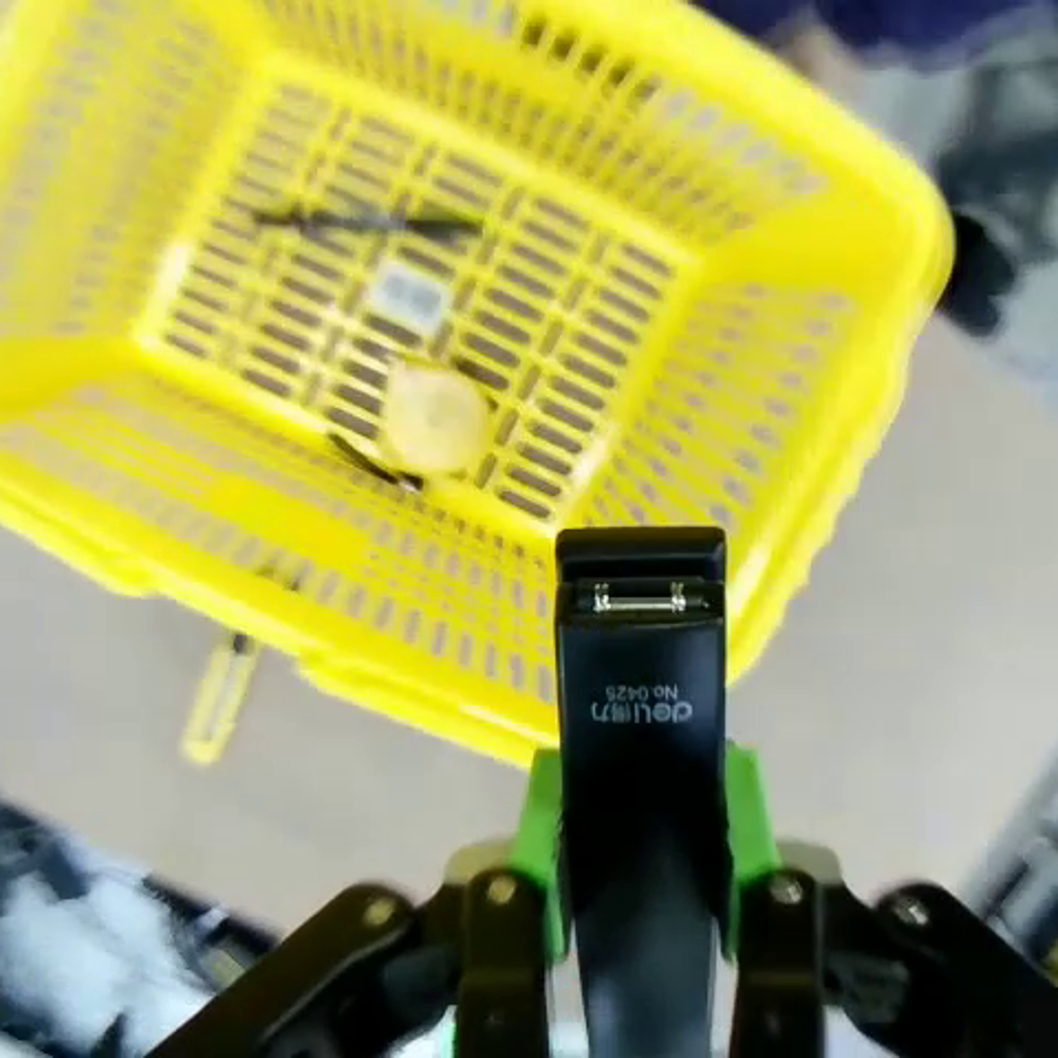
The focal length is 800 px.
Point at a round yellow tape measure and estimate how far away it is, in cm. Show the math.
Location: (433, 417)
Opposite edges: (383, 412), (491, 433)
Span in the image = sqrt((491 - 383)**2 + (433 - 412)**2) = 110 px
Real span ~ 5.8 cm
Depth = focal length * real span / span in the image = 800 * 5.8 / 110 = 42.2 cm
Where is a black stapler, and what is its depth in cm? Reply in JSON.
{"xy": [640, 752], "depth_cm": 12.1}
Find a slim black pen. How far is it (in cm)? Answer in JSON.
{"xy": [366, 221], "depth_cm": 38.5}
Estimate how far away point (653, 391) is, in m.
0.424
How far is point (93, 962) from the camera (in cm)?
65.3
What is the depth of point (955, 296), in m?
1.314
